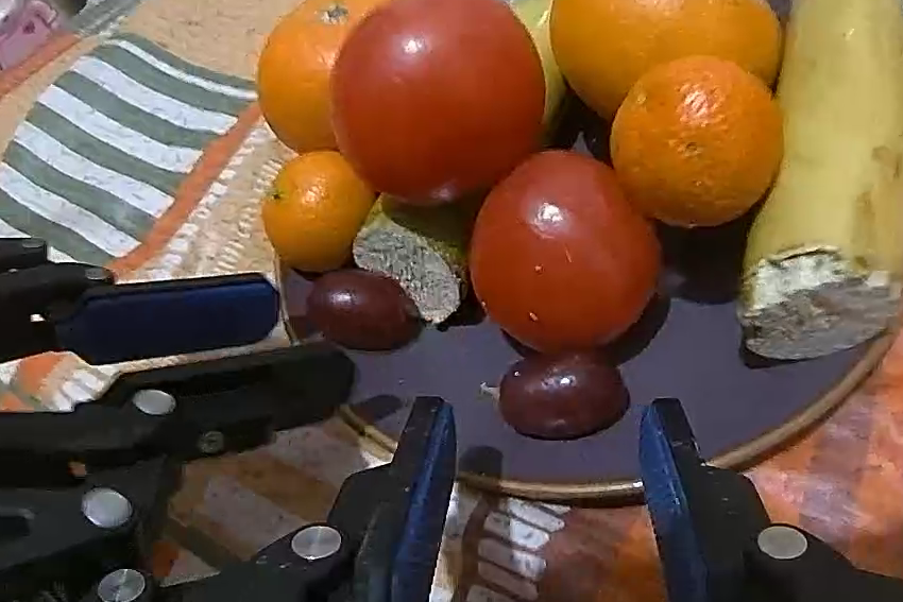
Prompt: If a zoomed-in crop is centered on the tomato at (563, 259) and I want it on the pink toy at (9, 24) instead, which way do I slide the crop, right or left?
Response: left

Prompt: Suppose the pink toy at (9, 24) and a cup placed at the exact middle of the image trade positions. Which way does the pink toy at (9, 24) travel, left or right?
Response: right

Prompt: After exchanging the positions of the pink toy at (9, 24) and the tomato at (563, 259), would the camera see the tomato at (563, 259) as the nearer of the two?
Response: no

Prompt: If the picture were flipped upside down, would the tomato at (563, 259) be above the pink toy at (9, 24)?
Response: yes

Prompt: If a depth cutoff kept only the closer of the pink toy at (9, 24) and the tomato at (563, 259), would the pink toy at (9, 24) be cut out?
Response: yes

